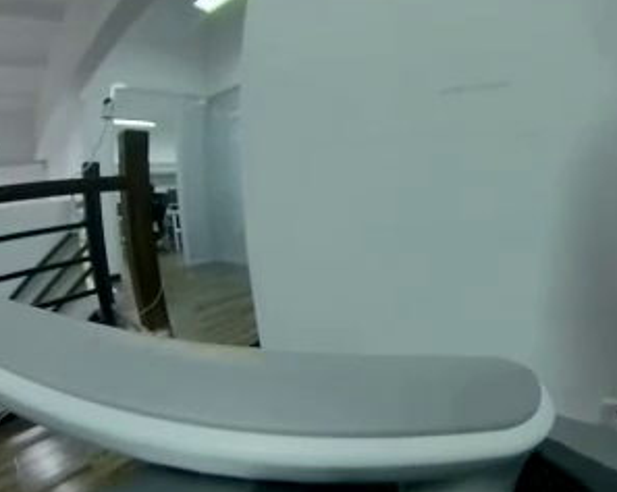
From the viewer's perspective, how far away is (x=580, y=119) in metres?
0.364

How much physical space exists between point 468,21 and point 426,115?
0.205 m

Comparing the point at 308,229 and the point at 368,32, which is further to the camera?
the point at 308,229

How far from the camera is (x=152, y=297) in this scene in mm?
1900

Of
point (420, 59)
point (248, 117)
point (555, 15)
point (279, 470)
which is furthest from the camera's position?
point (248, 117)

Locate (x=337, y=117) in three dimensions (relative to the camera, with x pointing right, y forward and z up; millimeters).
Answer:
(54, 706, 295)

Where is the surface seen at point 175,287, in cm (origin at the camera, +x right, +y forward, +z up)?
(-133.0, 326.7, -39.8)

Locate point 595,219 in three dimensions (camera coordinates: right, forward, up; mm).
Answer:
(461, 370, 50)

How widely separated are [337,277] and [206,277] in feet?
9.344

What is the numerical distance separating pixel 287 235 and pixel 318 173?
19.6cm

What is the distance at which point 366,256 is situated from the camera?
70.6 centimetres

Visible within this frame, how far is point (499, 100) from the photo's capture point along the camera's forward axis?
1.502ft

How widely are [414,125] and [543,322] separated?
0.467 meters

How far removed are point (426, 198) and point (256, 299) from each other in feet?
2.095

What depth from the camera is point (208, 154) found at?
3838 millimetres

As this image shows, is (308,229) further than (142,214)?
No

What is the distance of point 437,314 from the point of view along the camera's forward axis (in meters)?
0.606

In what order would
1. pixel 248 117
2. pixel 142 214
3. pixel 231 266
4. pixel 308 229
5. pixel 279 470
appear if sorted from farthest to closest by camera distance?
pixel 231 266
pixel 142 214
pixel 248 117
pixel 308 229
pixel 279 470

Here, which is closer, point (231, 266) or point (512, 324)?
point (512, 324)

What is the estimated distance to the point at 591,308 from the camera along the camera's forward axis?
1.274 ft

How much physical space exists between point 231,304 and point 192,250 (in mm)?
1779

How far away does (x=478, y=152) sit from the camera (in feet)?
1.638

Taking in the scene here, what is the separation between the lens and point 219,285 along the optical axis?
3.062 m
